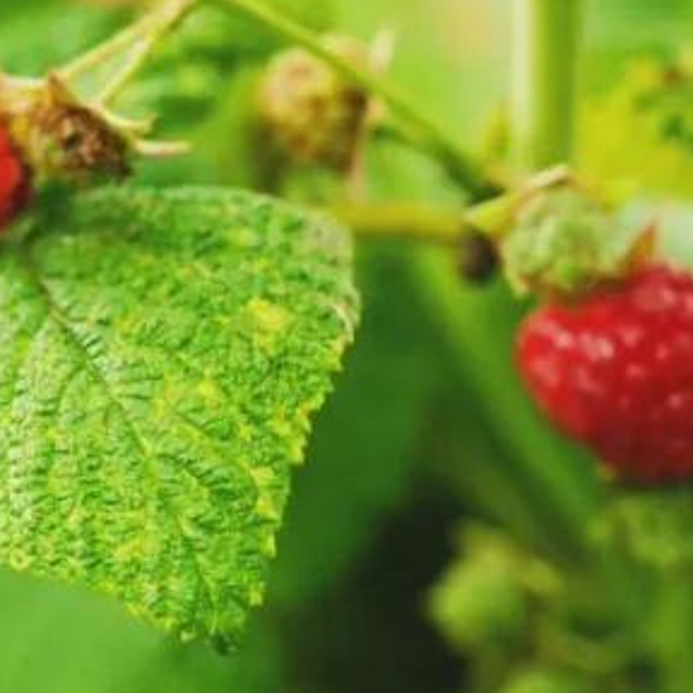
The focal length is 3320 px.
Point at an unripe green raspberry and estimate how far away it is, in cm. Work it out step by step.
Position in the image: (311, 109)
Opposite edges: (282, 51), (347, 172)
Size in pixels = sqrt((347 - 282)^2 + (172 - 51)^2) = 137 px
Real size: about 1.3 cm
Depth = focal length * real size / size in pixels = 3320 * 1.3 / 137 = 31.5 cm
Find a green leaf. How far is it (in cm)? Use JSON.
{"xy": [133, 395], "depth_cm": 26.5}
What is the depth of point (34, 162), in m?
0.282
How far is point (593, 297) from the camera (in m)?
0.285
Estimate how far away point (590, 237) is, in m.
0.283
